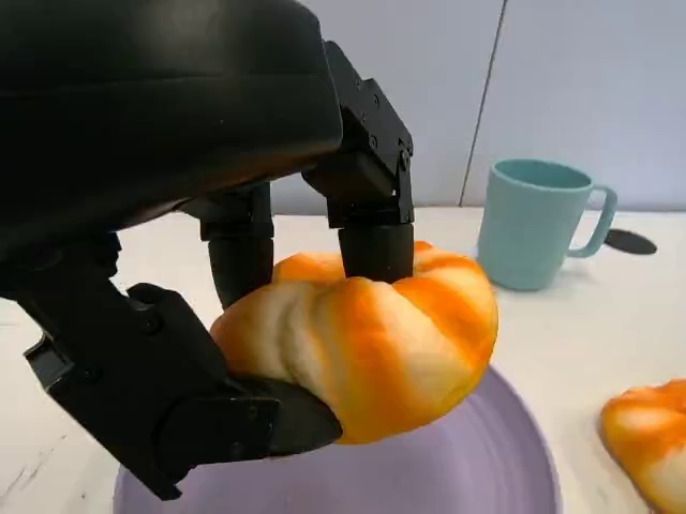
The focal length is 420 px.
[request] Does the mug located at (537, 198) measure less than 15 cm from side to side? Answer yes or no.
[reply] yes
